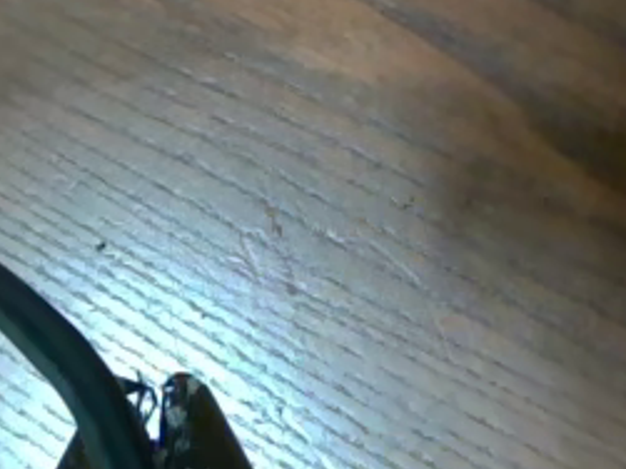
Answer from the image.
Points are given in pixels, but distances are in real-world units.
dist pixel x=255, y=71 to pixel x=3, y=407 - 0.093 metres.
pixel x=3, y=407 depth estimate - 0.175 metres.
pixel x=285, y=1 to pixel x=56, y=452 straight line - 0.107 metres.
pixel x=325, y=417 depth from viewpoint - 0.160 metres.
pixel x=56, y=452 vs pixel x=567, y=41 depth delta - 0.029 metres.
